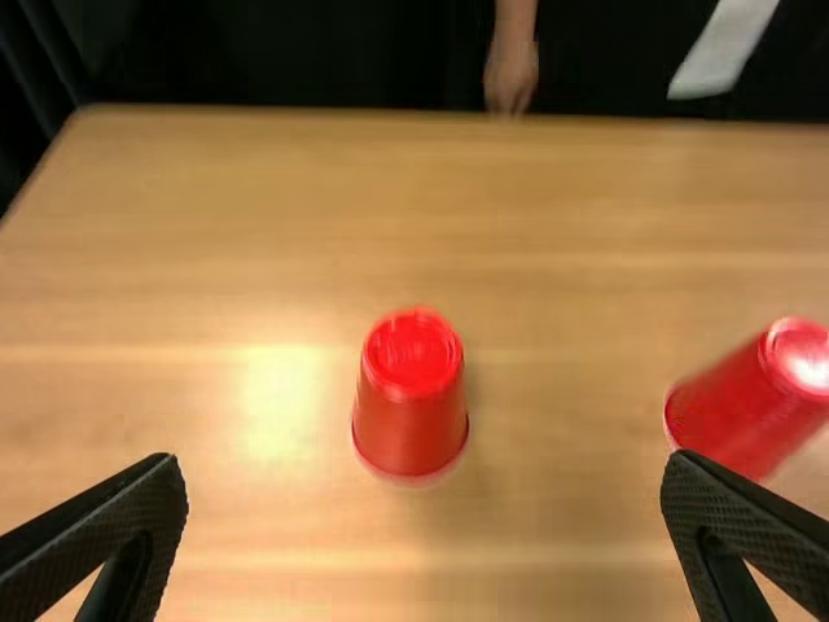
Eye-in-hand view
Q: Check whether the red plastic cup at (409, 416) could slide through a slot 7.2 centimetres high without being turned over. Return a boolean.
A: False
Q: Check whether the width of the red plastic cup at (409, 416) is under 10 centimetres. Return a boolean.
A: True
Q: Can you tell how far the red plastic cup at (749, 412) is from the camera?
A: Maybe 34.2 centimetres.
